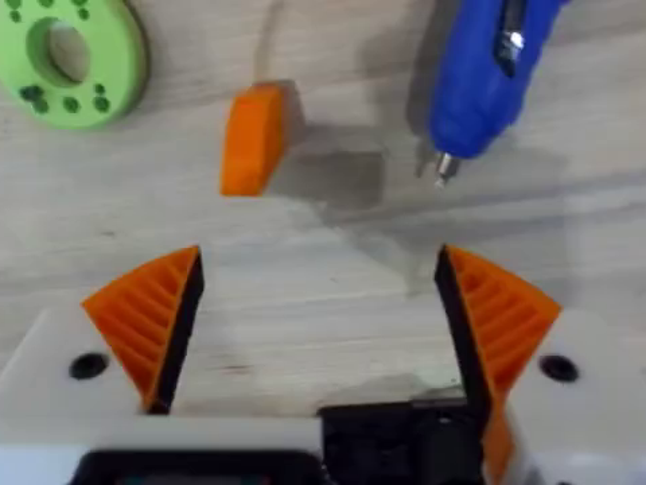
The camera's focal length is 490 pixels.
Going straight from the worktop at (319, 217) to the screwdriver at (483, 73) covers 14cm.
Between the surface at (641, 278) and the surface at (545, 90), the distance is 14cm.
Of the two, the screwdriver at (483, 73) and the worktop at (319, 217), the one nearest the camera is the screwdriver.
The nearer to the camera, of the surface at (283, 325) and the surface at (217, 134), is the surface at (217, 134).
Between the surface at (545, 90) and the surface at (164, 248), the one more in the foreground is the surface at (545, 90).
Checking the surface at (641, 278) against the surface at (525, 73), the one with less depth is the surface at (525, 73).
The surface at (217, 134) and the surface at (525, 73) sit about 18cm from each other.
